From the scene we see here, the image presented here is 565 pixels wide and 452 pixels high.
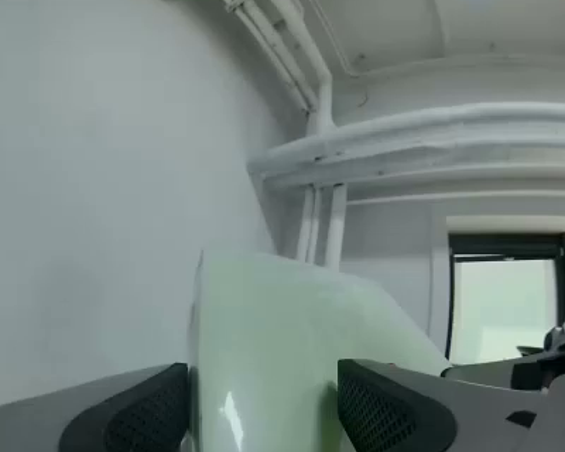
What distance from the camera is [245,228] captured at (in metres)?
1.297

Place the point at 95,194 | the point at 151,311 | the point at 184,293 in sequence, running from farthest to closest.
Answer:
the point at 184,293 > the point at 151,311 > the point at 95,194

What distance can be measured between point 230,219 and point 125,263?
62.6 cm

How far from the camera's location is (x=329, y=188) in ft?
4.488

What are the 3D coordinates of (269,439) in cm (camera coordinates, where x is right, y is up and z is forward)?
(-0.3, -8.2, 5.8)

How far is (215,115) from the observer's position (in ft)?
3.760

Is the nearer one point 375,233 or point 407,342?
point 407,342

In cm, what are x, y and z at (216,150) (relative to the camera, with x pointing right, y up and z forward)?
(-35.5, 42.9, 114.3)

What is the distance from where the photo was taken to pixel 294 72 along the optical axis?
1358 mm

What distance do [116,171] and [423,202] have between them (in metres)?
1.572

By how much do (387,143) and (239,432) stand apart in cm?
116.1

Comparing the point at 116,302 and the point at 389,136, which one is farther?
the point at 389,136

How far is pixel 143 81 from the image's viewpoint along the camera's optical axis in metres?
0.784

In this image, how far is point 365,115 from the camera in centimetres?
149.5

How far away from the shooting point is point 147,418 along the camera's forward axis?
42 millimetres

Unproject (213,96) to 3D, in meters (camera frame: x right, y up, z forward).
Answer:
(-0.378, 0.768, 1.143)

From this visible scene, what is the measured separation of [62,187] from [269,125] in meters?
1.384

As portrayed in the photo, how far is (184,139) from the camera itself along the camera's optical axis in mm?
968

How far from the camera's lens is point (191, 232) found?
973 millimetres

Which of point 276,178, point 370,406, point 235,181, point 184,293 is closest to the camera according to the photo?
point 370,406

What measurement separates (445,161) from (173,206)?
52.42 inches

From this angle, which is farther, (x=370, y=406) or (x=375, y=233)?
(x=375, y=233)

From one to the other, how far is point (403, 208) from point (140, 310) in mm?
1503
